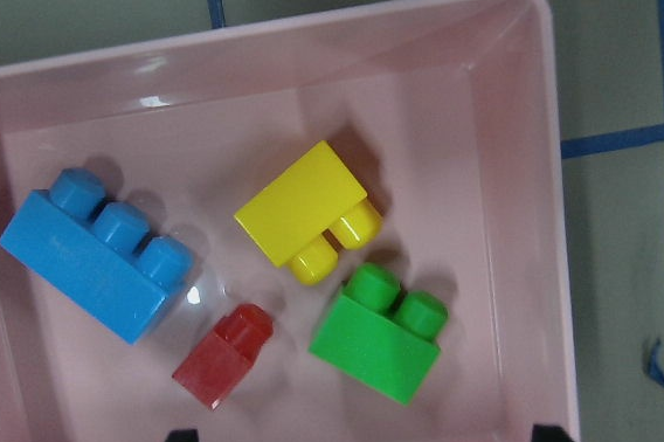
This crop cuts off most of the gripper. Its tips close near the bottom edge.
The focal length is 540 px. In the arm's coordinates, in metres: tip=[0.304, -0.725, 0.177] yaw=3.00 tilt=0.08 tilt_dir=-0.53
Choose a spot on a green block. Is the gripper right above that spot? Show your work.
Green block: at (380, 343)
Going straight down, the gripper lands at: (362, 330)
Gap right in the image ≈ 0.009 m
Gap up in the image ≈ -0.007 m
Image right, in the arm's axes = (cos(yaw), sin(yaw)) = (cos(3.00), sin(3.00)) = (-0.990, 0.141)
Image up, in the arm's axes = (-sin(yaw), cos(yaw)) = (-0.141, -0.990)
Move = gap right × image right + gap up × image up = 0.009 × (-0.990, 0.141) + (-0.007) × (-0.141, -0.990) = (-0.008, 0.008) m
New position = tip + move = (0.304, -0.725) + (-0.008, 0.008) = (0.296, -0.717) m
Length of the move = √((-0.008)² + 0.008²) = 0.011 m
Lined up (within 0.02 m)? 0.011 < 0.02, so yes
